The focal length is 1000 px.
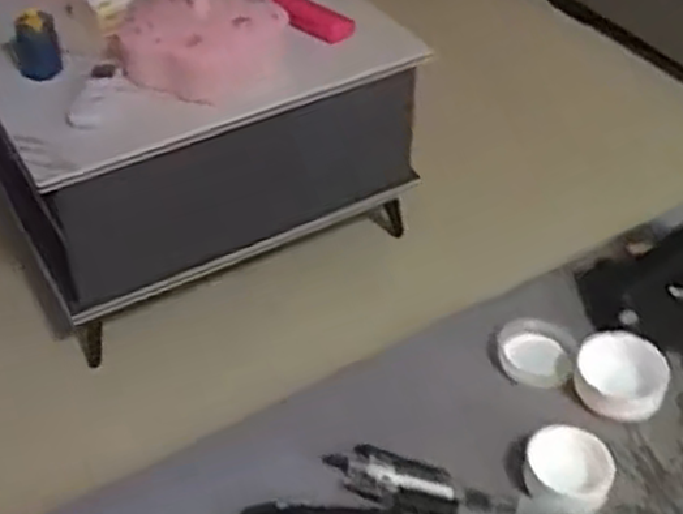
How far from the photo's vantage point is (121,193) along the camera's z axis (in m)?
1.292

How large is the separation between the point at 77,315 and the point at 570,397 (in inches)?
38.68

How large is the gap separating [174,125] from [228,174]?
0.368 ft

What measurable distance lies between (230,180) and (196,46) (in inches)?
7.51

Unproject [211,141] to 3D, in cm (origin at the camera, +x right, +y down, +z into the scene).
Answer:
(-17.2, -15.3, 131.5)

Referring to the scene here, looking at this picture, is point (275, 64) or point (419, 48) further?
point (419, 48)

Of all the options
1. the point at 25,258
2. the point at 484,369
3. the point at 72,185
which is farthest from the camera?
the point at 25,258

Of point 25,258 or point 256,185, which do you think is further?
point 25,258

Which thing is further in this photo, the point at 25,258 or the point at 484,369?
the point at 25,258

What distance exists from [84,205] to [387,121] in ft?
1.502

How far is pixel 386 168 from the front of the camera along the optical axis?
4.964 feet

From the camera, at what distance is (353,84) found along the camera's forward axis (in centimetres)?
140.7

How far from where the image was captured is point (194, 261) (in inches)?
56.83

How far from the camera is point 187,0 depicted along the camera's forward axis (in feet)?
4.467

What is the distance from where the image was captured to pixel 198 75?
133.3 centimetres

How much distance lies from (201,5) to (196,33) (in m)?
0.044

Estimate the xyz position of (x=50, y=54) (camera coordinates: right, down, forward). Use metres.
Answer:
(-0.417, -0.290, 1.391)

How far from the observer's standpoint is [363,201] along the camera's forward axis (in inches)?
61.13

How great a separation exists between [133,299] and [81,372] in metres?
0.266

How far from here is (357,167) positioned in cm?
148.3

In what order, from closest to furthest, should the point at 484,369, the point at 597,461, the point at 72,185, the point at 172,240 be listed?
1. the point at 597,461
2. the point at 484,369
3. the point at 72,185
4. the point at 172,240

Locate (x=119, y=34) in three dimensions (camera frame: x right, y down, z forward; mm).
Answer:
(-320, -320, 1407)

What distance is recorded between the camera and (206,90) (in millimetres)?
1351
